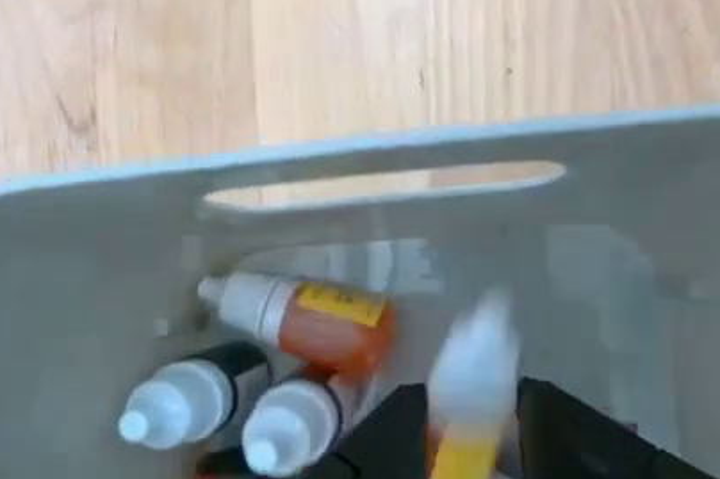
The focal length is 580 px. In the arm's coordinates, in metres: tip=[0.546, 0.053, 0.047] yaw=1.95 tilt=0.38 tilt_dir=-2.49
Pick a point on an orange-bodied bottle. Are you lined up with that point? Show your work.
Orange-bodied bottle: pixel (307, 312)
Spot straight below the gripper: (471, 371)
Offset right in the image ≈ -0.037 m
Offset up in the image ≈ 0.016 m
Image right, in the arm's axes = (cos(yaw), sin(yaw)) = (cos(1.95), sin(1.95)) = (-0.370, 0.929)
Image up, in the arm's axes = (-sin(yaw), cos(yaw)) = (-0.929, -0.370)
Move = offset right × image right + offset up × image up = -0.037 × (-0.370, 0.929) + 0.016 × (-0.929, -0.370) = (-0.001, -0.040) m
Target = tip + move = (0.546, 0.053) + (-0.001, -0.040) = (0.545, 0.013) m
Length of the move = √((-0.001)² + (-0.040)²) = 0.040 m
Lined up (within 0.02 m)? 0.040 ≥ 0.02, so no
